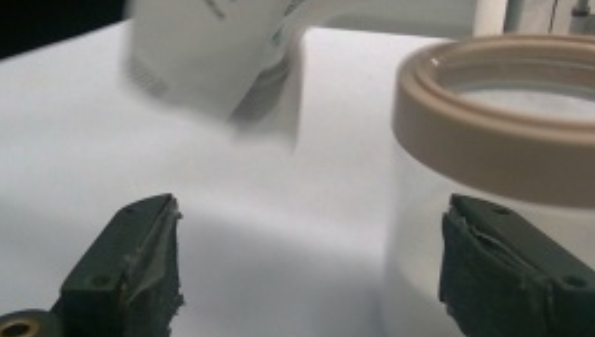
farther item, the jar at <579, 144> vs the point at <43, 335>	the jar at <579, 144>
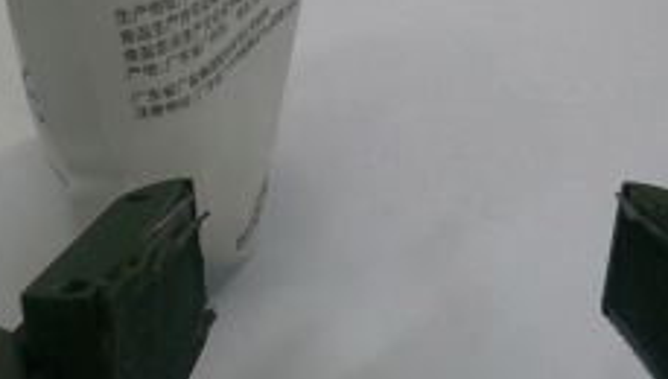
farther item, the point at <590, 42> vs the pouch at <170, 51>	the point at <590, 42>
